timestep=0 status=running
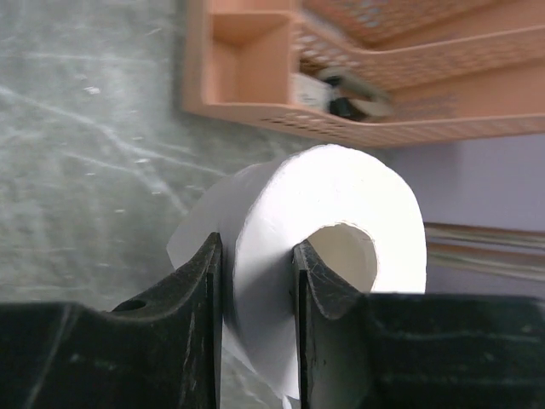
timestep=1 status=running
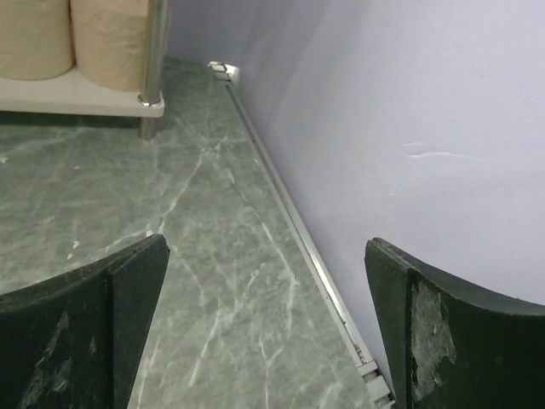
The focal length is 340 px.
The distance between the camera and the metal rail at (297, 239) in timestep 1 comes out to forty-nine centimetres.
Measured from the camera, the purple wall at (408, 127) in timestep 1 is thirty-eight centimetres away.
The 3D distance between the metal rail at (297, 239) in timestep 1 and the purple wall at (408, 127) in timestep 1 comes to twenty-two centimetres.
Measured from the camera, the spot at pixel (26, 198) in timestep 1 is thirty-eight centimetres away.
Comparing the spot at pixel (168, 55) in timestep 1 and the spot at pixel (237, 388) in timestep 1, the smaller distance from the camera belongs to the spot at pixel (237, 388) in timestep 1.
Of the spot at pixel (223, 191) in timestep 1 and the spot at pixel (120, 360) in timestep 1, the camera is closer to the spot at pixel (120, 360) in timestep 1.
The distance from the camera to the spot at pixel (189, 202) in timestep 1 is forty-six centimetres.
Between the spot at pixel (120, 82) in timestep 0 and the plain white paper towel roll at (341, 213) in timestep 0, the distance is twenty-four centimetres.
